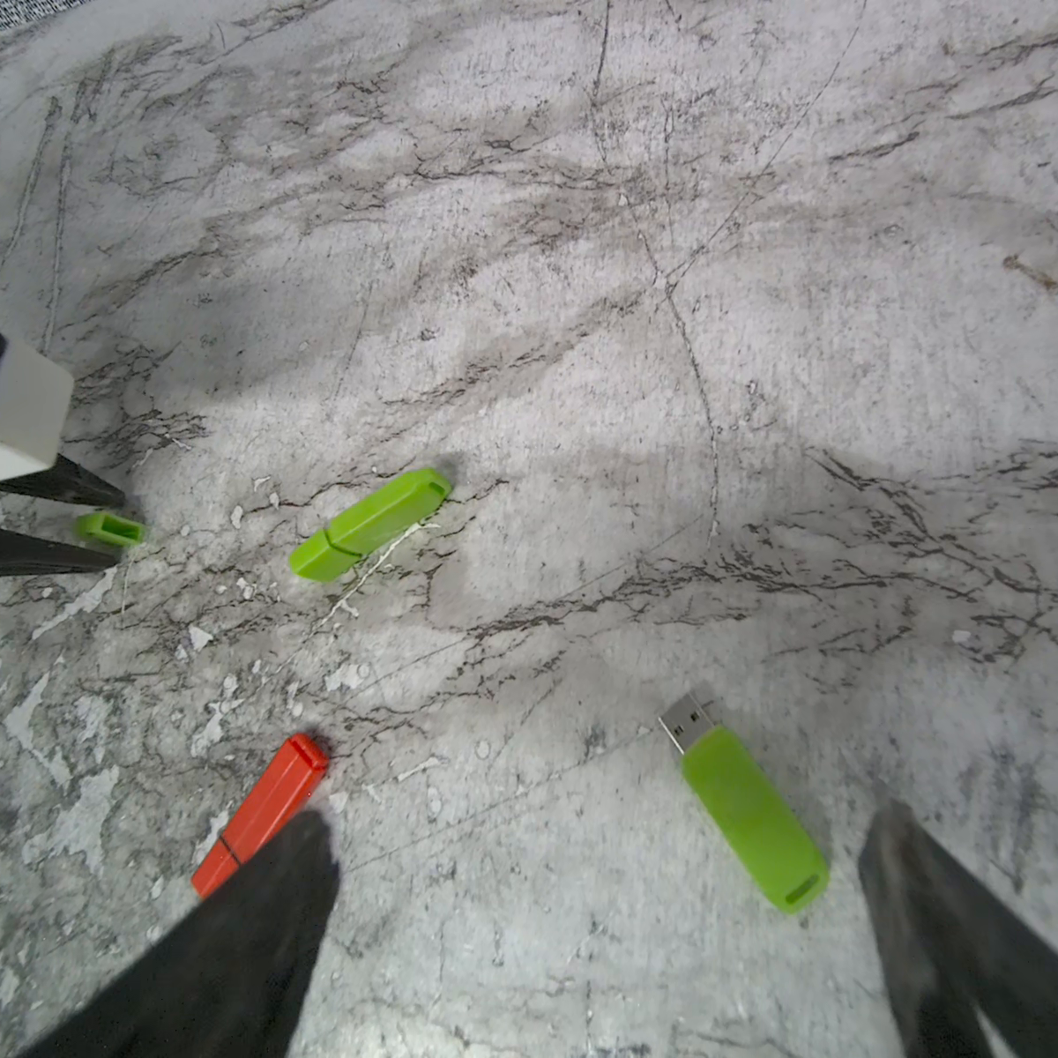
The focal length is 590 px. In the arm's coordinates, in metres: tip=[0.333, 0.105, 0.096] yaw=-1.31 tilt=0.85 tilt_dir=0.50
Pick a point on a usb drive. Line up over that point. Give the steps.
Usb drive: pixel (271, 797)
Spot straight below the gripper: (684, 805)
Offset right in the image ~ -0.141 m
Offset up in the image ~ -0.001 m
Image right, in the arm's axes = (cos(yaw), sin(yaw)) = (cos(-1.31), sin(-1.31)) = (0.258, -0.966)
Image up, in the arm's axes = (-sin(yaw), cos(yaw)) = (0.966, 0.258)
Move = offset right * image right + offset up * image up = -0.141 * (0.258, -0.966) + (-0.001) * (0.966, 0.258) = (-0.037, 0.136) m
New position = tip + move = (0.333, 0.105) + (-0.037, 0.136) = (0.296, 0.241) m
Distance to move = sqrt((-0.037)**2 + 0.136**2) = 0.141 m
Lined up already (within 0.02 m)? 0.141 >= 0.02, so no
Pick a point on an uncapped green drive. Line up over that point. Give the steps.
Uncapped green drive: pixel (750, 815)
Spot straight below the gripper: (684, 805)
Offset right in the image ~ 0.019 m
Offset up in the image ~ -0.001 m
Image right, in the arm's axes = (cos(yaw), sin(yaw)) = (cos(-1.31), sin(-1.31)) = (0.258, -0.966)
Image up, in the arm's axes = (-sin(yaw), cos(yaw)) = (0.966, 0.258)
Move = offset right * image right + offset up * image up = 0.019 * (0.258, -0.966) + (-0.001) * (0.966, 0.258) = (0.004, -0.019) m
New position = tip + move = (0.333, 0.105) + (0.004, -0.019) = (0.337, 0.086) m
Distance to move = sqrt(0.004**2 + (-0.019)**2) = 0.019 m
Lined up already (within 0.02 m)? 0.019 < 0.02, so yes
